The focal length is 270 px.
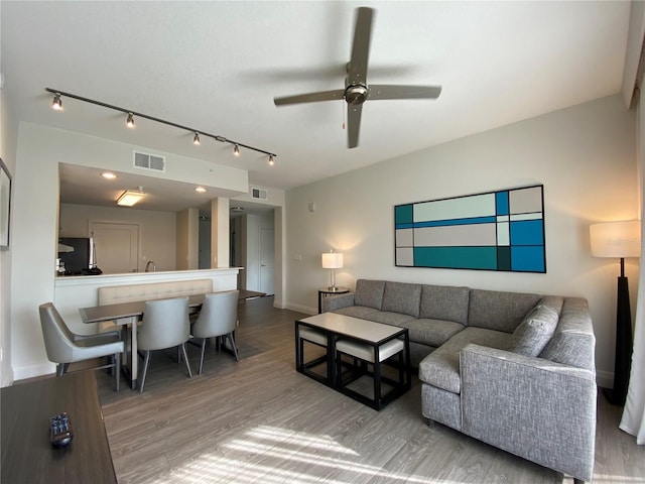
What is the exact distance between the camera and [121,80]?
2174 mm

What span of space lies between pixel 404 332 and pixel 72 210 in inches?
276

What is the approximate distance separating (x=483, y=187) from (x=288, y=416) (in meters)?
3.20

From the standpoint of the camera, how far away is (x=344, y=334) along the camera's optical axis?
99.2 inches

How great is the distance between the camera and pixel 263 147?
11.8 feet

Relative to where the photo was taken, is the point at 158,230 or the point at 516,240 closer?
the point at 516,240

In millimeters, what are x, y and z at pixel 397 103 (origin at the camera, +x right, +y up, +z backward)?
(708, 1307, -2570)

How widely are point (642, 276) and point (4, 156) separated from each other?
4.94 m

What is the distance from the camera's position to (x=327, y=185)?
5172mm

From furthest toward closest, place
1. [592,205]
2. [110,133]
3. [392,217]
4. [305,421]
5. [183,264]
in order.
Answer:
[183,264]
[392,217]
[110,133]
[592,205]
[305,421]

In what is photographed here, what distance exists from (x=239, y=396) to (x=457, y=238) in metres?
3.02

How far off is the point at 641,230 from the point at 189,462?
3453 mm

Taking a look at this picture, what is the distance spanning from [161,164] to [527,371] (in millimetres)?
4337

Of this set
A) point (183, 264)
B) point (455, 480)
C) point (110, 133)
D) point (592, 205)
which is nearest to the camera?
point (455, 480)

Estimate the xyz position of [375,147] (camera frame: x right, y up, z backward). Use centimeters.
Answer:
(72, 128, -370)

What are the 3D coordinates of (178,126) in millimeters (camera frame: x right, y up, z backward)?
(-1552, 1247, -2945)

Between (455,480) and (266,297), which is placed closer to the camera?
(455,480)

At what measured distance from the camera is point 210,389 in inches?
103

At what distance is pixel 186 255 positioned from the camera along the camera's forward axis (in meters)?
6.30

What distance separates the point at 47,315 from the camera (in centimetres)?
228

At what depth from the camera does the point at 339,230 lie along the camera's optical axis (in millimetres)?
4930

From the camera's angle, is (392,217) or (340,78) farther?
(392,217)

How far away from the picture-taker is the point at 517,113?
2.83 metres
